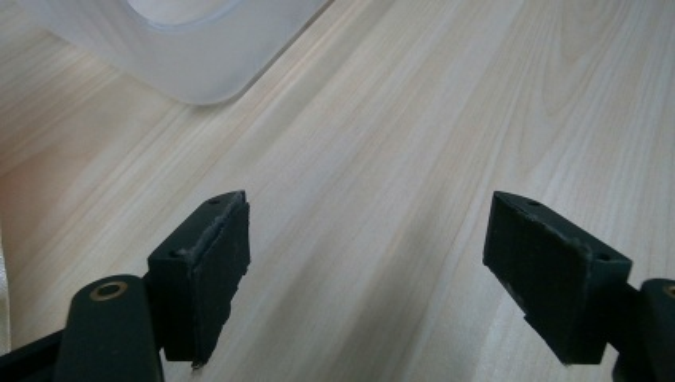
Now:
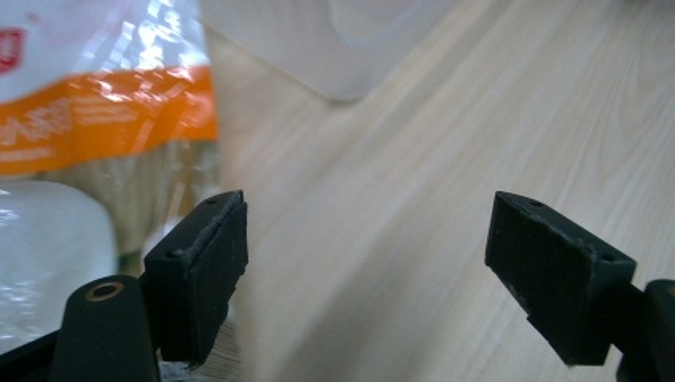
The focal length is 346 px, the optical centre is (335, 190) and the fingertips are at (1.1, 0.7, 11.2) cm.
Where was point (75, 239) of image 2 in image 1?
out of view
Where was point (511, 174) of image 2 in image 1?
[417, 174]
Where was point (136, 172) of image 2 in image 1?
out of view
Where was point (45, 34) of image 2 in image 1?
out of view
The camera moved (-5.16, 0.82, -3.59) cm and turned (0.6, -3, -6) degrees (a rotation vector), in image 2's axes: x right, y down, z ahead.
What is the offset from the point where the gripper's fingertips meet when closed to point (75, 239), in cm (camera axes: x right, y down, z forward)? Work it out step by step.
Match in image 1: out of view, so can't triangulate
Estimated depth ~ 13.1 cm
Right of the camera ~ -10.0 cm
Down from the camera ~ 1.9 cm
From the fingertips = (right, down, depth) - fingertips = (-10.0, 1.9, 13.1) - (1.1, 0.7, 11.2) = (-11.1, 1.2, 1.9) cm
Between the fingers? no
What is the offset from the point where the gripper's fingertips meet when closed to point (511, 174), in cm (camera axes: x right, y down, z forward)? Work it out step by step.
Match in image 1: (417, 174)
Lens distortion: small
With the camera's turn undone = (417, 174) rotated by (-0.6, 3, 6) degrees = (437, 187)
Parallax in x = 437 - 511 = -74 px
Pixels from centre = 437 - 335 = 102 px
Depth = (focal length * move right - pixels from centre * move ahead) / parallax = (346 * (-5.16) - 102 * (-3.59)) / (-74) = (-1785.36 - (-366.18)) / (-74) = -1419.18 / (-74) = 19.2 cm
Right of the camera = (x - centre x) * depth / focal length = (511 - 335) * 19.2 / 346 = 9.8 cm
Down from the camera = (y - centre y) * depth / focal length = (174 - 190) * 19.2 / 346 = -0.9 cm
From the fingertips = (right, down, depth) - fingertips = (9.8, -0.9, 19.2) - (1.1, 0.7, 11.2) = (8.7, -1.6, 8.0) cm
Between the fingers? no
